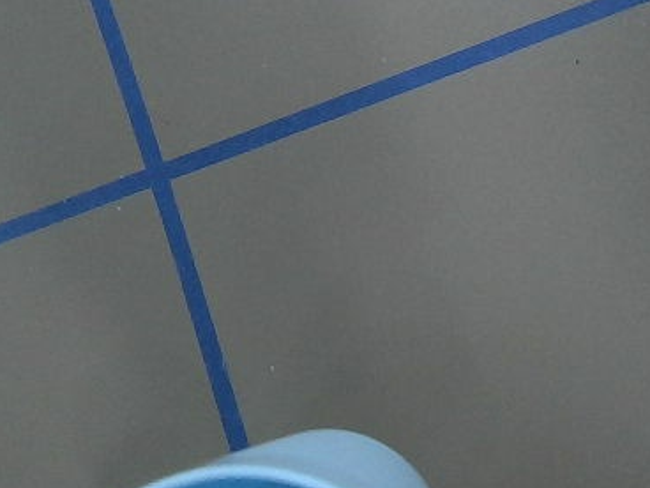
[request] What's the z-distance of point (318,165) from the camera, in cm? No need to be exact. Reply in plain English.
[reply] Maybe 41 cm.
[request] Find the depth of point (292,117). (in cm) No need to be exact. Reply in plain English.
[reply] I'd say 41 cm.
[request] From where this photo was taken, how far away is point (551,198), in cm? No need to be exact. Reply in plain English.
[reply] Roughly 38 cm from the viewpoint.
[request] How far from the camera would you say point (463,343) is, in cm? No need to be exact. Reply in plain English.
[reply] 39 cm from the camera.
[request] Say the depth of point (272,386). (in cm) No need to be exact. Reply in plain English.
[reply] Close to 41 cm.
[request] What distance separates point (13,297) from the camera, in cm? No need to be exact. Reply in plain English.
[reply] I'd estimate 44 cm.
